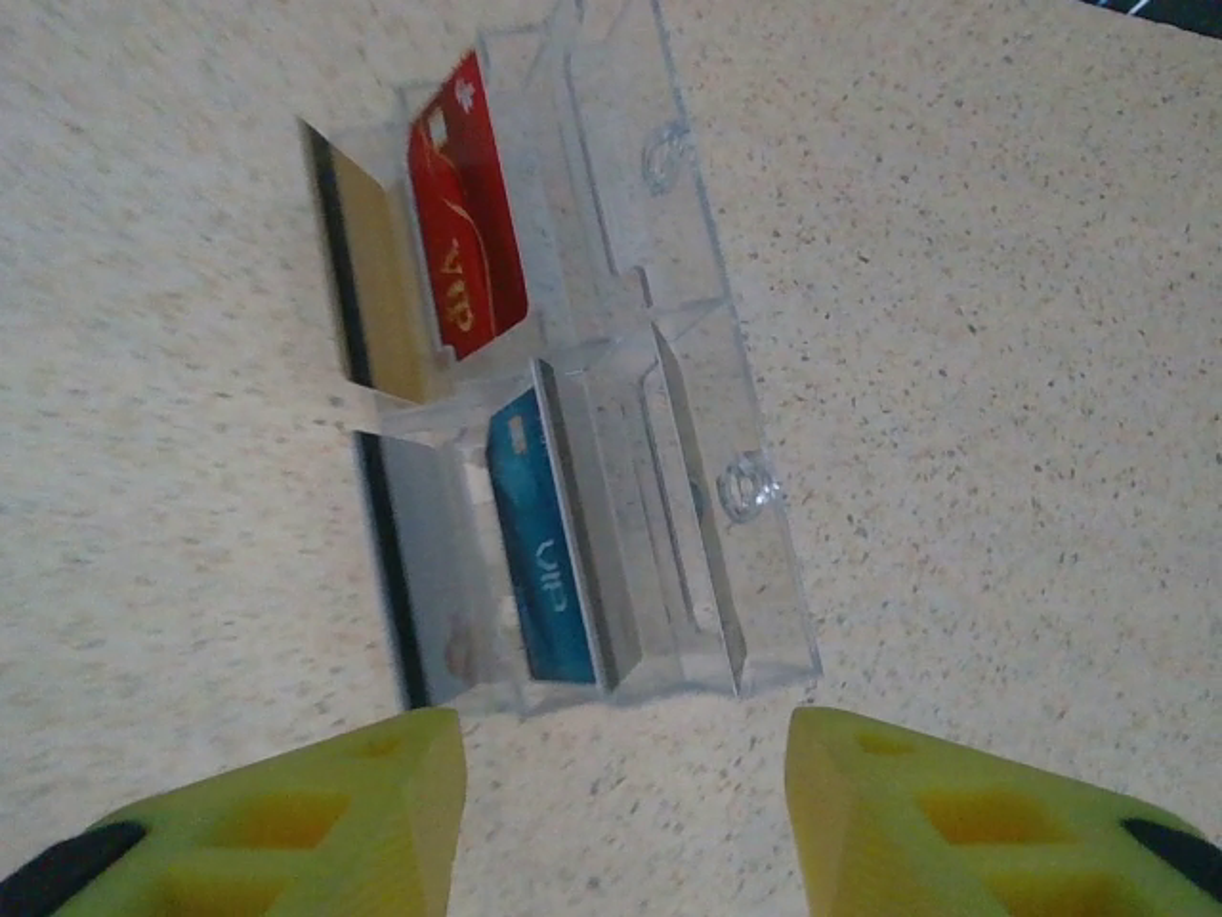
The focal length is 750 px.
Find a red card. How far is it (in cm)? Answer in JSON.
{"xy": [468, 211], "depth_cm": 22.8}
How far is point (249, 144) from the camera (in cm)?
27.4
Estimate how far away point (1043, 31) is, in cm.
36.3
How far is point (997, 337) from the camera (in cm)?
32.9
